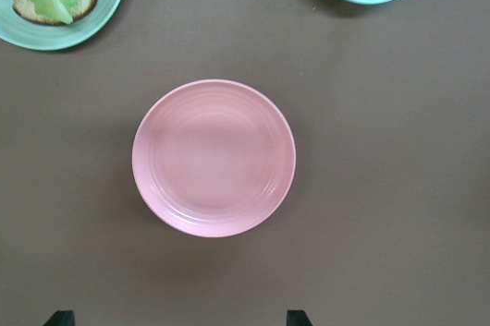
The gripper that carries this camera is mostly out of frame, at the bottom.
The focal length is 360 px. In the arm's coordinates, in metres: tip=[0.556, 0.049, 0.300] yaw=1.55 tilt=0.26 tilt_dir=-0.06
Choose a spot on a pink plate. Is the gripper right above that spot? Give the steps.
Pink plate: at (214, 153)
Where the gripper would land: (197, 149)
Gap right in the image ~ 0.021 m
Gap up in the image ~ -0.006 m
Image right, in the arm's axes = (cos(yaw), sin(yaw)) = (cos(1.55), sin(1.55)) = (0.021, 1.000)
Image up, in the arm's axes = (-sin(yaw), cos(yaw)) = (-1.000, 0.021)
Move = gap right * image right + gap up * image up = 0.021 * (0.021, 1.000) + (-0.006) * (-1.000, 0.021) = (0.006, 0.021) m
New position = tip + move = (0.556, 0.049) + (0.006, 0.021) = (0.562, 0.070) m
Distance to move = sqrt(0.006**2 + 0.021**2) = 0.022 m
Lined up (within 0.02 m)? 0.022 >= 0.02, so no
